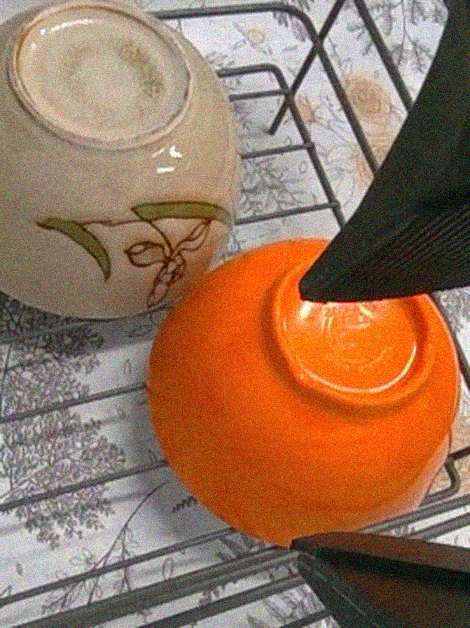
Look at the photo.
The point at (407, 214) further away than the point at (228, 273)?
nope
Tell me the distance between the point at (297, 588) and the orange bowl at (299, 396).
9.5cm
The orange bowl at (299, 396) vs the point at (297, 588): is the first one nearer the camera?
yep
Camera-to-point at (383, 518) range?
24.8cm
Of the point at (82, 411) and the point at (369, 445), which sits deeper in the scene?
the point at (82, 411)
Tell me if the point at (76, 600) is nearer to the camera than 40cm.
yep
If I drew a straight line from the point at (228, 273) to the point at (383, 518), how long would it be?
9.8cm
